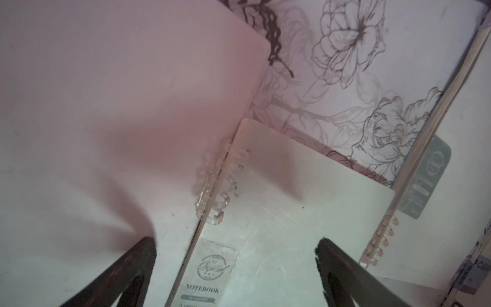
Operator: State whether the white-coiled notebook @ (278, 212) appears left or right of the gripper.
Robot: Right.
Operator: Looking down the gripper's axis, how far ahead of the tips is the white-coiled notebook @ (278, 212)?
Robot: 2.9 cm.
